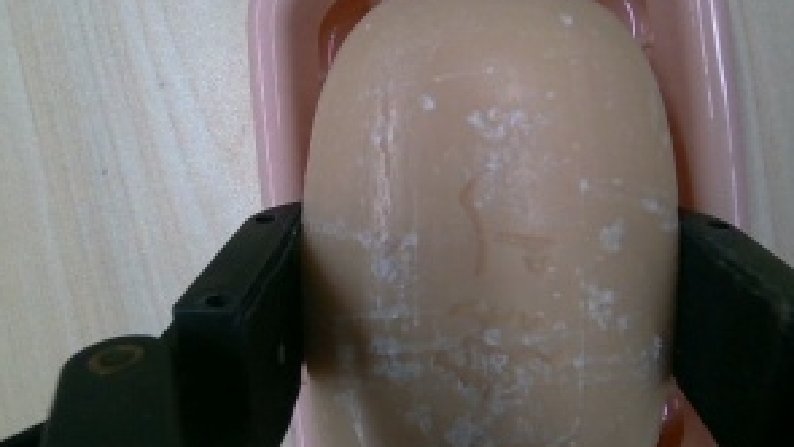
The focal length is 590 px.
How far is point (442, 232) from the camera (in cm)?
7.3
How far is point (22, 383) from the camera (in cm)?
14.7
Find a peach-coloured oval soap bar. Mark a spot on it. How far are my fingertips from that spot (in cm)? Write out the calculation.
Where the fingertips would meet: pixel (470, 233), depth ≈ 11.2 cm
Peach-coloured oval soap bar: pixel (491, 251), depth ≈ 7.3 cm
Forward = object depth − fingertip depth = 7.3 − 11.2 = -3.9 cm
Right of the fingertips ≈ -0.1 cm
Down from the fingertips ≈ 0.0 cm
Distance = √(forward² + right² + down²) = √((-3.9)² + (-0.1)² + 0.0²) = 3.9 cm
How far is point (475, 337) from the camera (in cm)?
7.3
